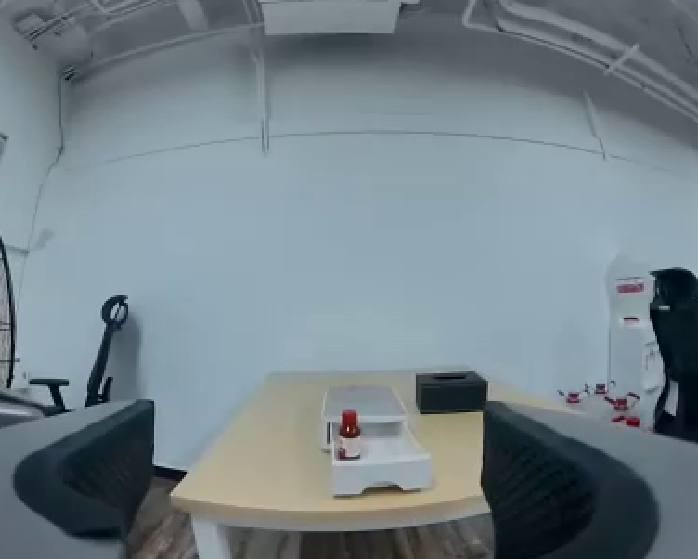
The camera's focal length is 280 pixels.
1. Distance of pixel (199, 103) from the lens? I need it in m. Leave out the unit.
1.52
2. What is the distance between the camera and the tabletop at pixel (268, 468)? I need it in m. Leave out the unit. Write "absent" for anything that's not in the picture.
0.50
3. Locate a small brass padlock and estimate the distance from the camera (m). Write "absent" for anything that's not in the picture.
absent
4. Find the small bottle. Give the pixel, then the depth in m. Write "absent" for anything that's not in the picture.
(349, 439), 0.52 m
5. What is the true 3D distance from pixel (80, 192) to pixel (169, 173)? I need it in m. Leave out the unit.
0.77
